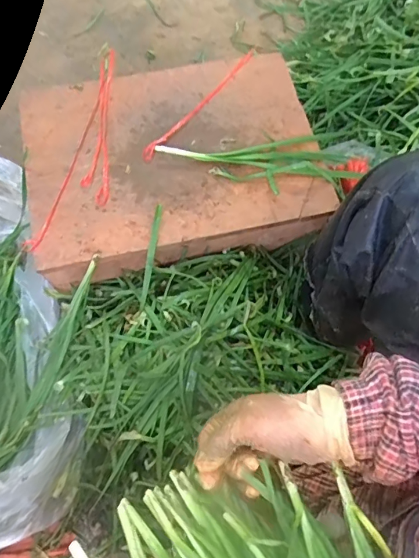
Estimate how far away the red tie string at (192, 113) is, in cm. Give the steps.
Endpoints: (143, 158), (253, 51)
True size ≈ 24.9 cm
Apparent size = √((253 − 143)² + (158 − 51)²) = 153 px
Focal length ≈ 420 px
Distance = focal length × true size ÷ apparent size = 420 × 24.9 ÷ 153 = 68.4 cm
